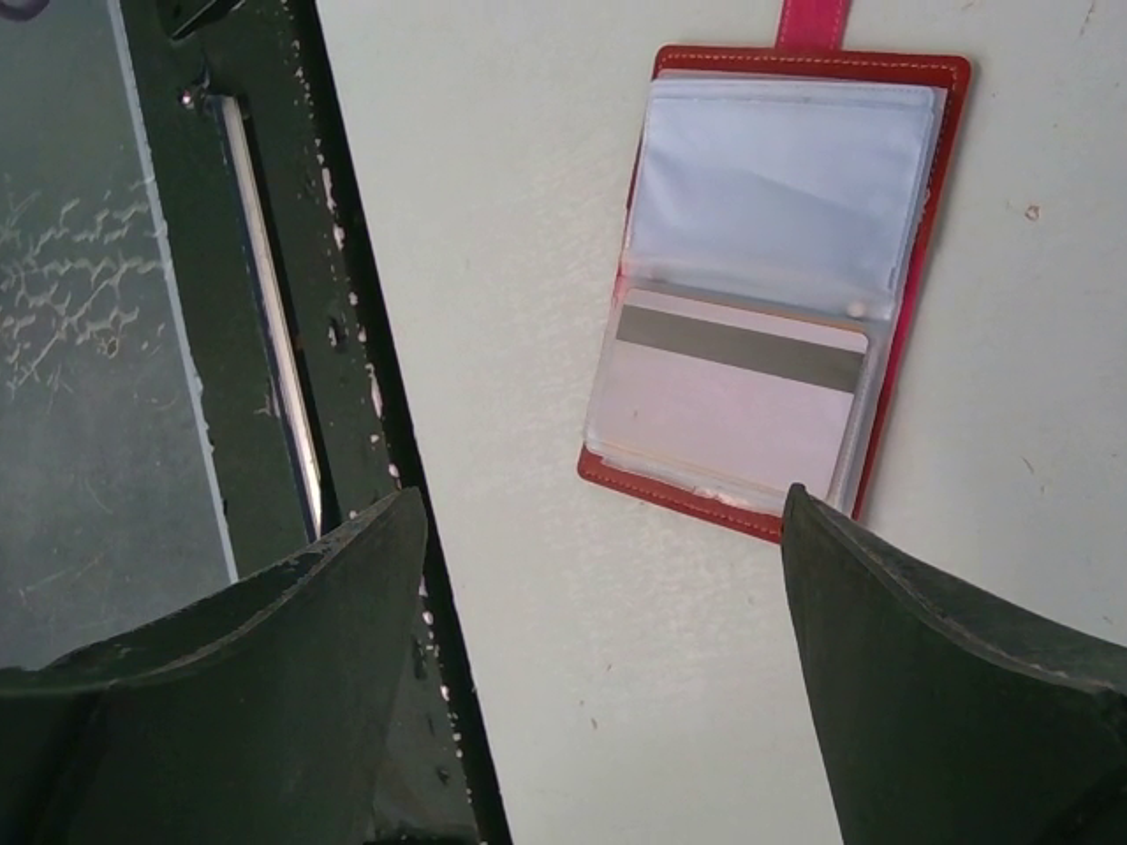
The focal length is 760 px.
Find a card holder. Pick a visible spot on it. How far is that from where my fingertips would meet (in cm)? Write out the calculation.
Where the fingertips would meet: pixel (600, 509), depth ≈ 14.9 cm
Card holder: pixel (796, 141), depth ≈ 24.0 cm
Ahead = object depth - fingertip depth = 24.0 - 14.9 = 9.1 cm
Right of the fingertips ≈ 6.1 cm
Down from the fingertips ≈ -10.6 cm
Straight-line distance = √(ahead² + right² + down²) = √(9.1² + 6.1² + (-10.6)²) = 15.2 cm
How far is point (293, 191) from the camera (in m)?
0.362
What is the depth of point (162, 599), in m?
0.421
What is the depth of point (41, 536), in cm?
47.9
